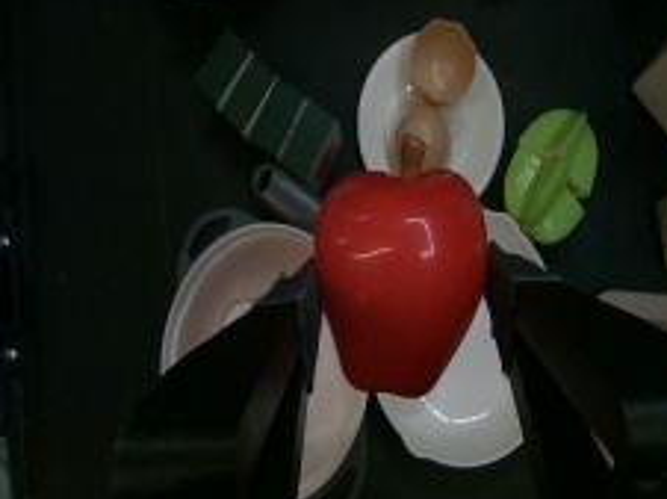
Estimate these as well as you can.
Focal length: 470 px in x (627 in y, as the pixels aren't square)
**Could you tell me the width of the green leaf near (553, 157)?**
5 centimeters.

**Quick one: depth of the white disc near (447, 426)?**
28 centimeters.

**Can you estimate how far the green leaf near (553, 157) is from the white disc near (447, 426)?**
15 centimeters.

